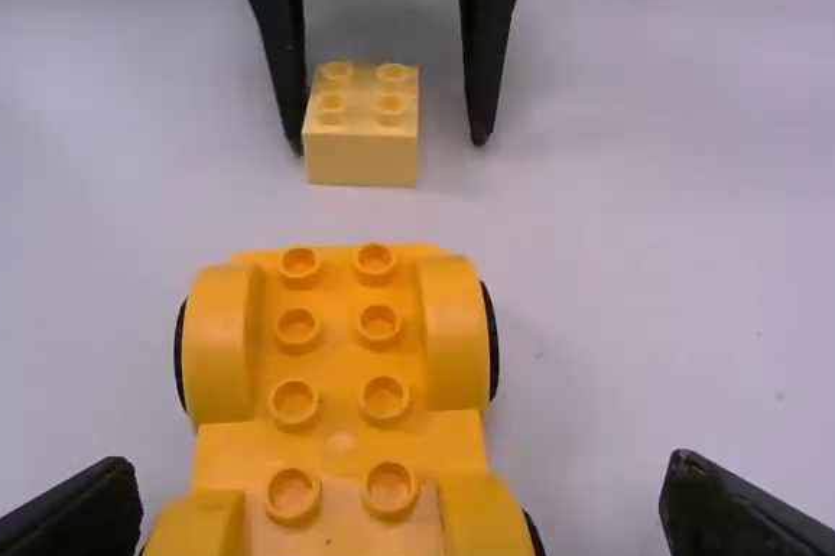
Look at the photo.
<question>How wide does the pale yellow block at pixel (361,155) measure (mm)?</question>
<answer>roughly 32 mm</answer>
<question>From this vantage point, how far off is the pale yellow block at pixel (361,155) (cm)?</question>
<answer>It's about 16.3 cm away.</answer>
